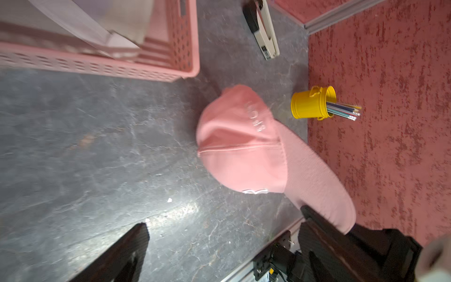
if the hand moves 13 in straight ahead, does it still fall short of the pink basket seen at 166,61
no
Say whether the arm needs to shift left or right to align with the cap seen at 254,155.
right
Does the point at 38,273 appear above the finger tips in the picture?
no
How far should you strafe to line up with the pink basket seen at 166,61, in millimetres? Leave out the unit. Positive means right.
-107
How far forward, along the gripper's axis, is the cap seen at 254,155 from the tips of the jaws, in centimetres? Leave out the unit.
11.6
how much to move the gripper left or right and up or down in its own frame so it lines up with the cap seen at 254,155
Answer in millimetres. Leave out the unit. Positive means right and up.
[40, -23]
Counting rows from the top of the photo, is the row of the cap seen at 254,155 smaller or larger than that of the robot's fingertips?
smaller
